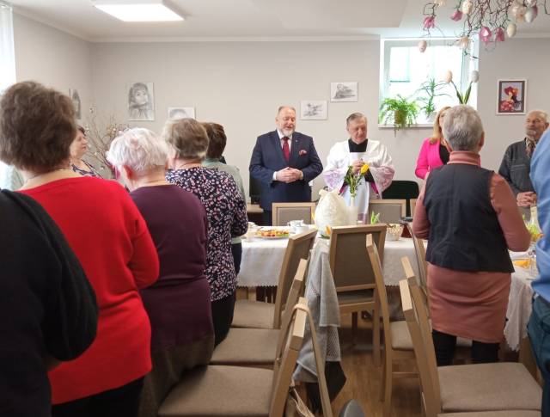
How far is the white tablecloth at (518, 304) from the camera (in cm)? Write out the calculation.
Edges: (524, 269), (513, 350)
Real span ~ 37.9 cm
Apparent span = sqrt((524 - 513)**2 + (350 - 269)**2) = 82 px
Focal length ~ 550 px
Depth = focal length * real span / apparent span = 550 * 37.9 / 82 = 254.2 cm
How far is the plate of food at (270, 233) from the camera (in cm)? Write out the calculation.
Edges: (256, 233), (289, 233)
Real span ~ 22.8 cm
Apparent span = 289 - 256 = 33 px
Depth = focal length * real span / apparent span = 550 * 22.8 / 33 = 380.0 cm
